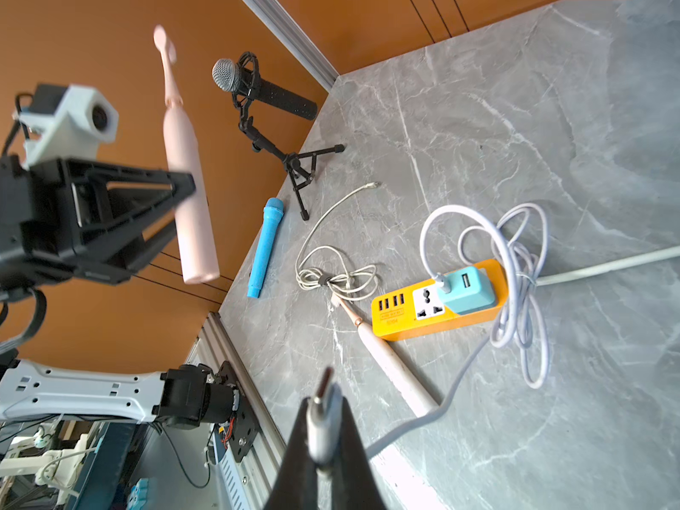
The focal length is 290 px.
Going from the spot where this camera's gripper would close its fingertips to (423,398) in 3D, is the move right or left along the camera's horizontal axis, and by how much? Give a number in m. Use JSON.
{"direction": "right", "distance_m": 0.093}

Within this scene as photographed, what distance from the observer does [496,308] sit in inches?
11.45

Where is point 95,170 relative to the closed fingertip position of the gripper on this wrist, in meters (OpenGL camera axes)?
(-0.167, 0.104, -0.094)

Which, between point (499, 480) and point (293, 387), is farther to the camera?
point (293, 387)

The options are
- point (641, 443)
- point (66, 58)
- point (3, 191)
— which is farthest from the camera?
point (66, 58)

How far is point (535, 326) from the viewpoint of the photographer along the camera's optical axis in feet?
0.936

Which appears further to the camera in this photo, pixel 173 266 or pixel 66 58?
pixel 173 266

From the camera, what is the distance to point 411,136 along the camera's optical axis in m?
0.504

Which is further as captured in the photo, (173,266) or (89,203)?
(173,266)

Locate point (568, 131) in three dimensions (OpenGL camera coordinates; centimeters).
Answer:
(25.4, 12.8, -33.1)

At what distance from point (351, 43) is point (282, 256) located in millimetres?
518

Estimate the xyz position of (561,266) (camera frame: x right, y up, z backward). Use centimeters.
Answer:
(21.4, -1.0, -29.0)

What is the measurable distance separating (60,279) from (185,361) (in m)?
0.707

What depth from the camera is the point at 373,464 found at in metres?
0.340

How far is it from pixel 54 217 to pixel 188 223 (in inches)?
3.13

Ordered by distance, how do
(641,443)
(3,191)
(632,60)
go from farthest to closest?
(632,60) > (641,443) > (3,191)

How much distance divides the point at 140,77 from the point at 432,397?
78.5 cm

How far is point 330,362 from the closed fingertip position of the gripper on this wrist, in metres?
0.361

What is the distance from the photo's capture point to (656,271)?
0.805 feet

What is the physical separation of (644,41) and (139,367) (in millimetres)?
1073

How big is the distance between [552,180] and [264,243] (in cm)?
54.3

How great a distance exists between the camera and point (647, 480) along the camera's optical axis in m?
0.211

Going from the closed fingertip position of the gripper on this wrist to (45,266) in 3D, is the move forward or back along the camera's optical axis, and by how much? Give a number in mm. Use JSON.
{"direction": "forward", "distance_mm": 79}

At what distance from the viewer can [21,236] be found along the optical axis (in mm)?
155

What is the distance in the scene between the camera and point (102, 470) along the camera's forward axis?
2.228 feet

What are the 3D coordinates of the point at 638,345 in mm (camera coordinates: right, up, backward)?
(231, -65, -237)

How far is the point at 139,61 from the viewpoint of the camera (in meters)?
0.584
